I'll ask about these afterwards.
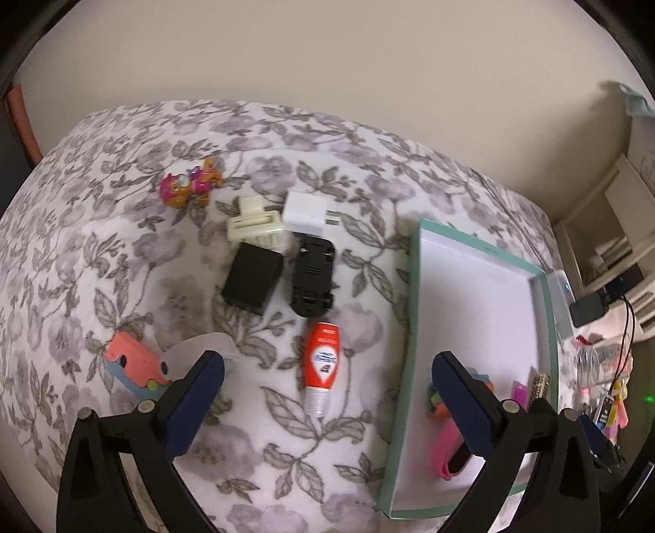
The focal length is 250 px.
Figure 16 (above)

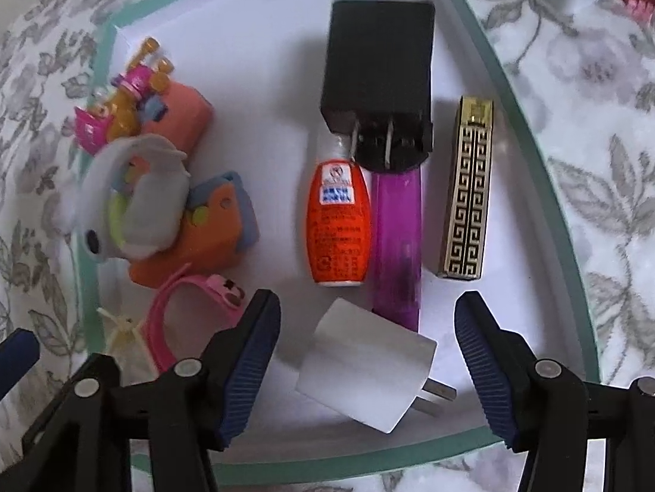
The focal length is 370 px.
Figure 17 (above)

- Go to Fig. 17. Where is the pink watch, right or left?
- left
